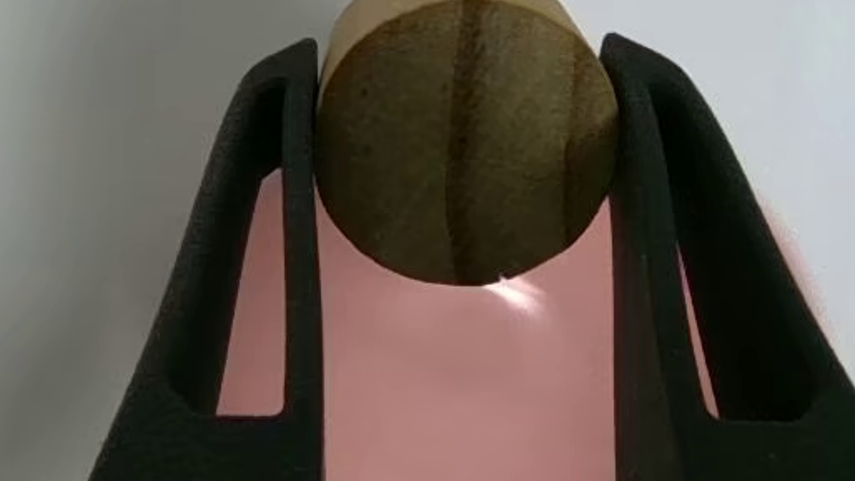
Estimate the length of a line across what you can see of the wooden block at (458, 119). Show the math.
True span ~ 3.0 cm
Endpoints: (316, 119), (616, 119)
Span in the image = 616 - 316 = 300 px
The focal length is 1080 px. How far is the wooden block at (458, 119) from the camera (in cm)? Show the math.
Depth = focal length * true span / span in the image = 1080 * 3.0 / 300 = 10.8 cm
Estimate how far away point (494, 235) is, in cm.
11.1
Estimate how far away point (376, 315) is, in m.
0.297
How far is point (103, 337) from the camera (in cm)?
29.6
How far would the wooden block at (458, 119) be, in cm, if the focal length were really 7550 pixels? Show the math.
Depth = focal length * true span / span in the image = 7550 * 3.0 / 300 = 75.5 cm
